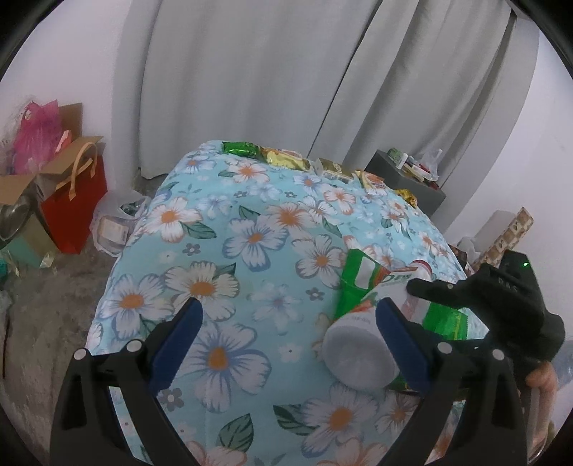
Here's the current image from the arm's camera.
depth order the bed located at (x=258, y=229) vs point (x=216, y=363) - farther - the bed located at (x=258, y=229)
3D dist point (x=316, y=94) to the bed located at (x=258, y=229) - 94.3 cm
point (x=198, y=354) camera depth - 13.7 cm
